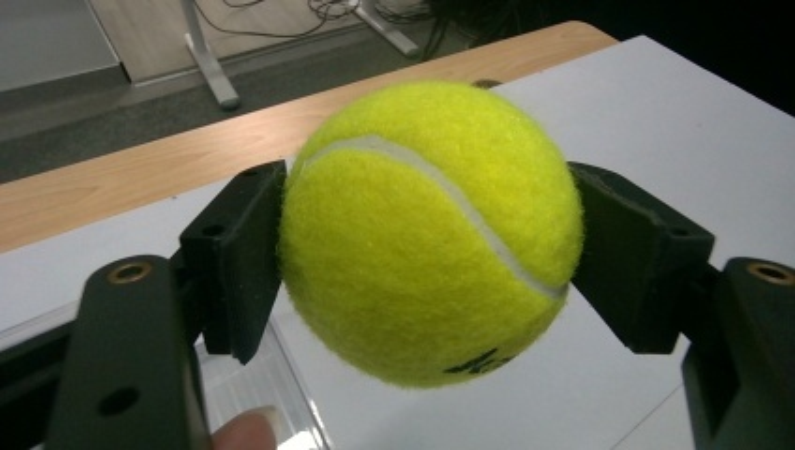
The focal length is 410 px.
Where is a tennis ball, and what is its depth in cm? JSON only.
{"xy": [432, 225], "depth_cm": 7.5}
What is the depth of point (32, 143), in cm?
124.8
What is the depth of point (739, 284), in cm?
6.7
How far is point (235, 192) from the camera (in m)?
0.09
